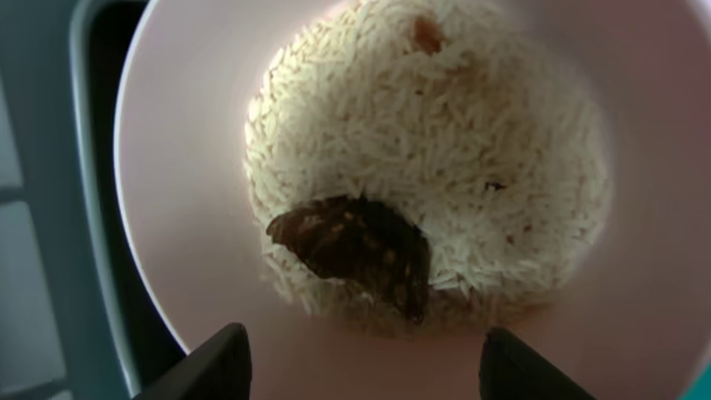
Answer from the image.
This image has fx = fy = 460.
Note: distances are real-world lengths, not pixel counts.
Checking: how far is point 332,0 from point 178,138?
about 53mm
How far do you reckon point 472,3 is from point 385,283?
about 70mm
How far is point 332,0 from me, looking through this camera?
about 112mm
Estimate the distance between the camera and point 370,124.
about 118mm
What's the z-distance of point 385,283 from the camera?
about 110mm
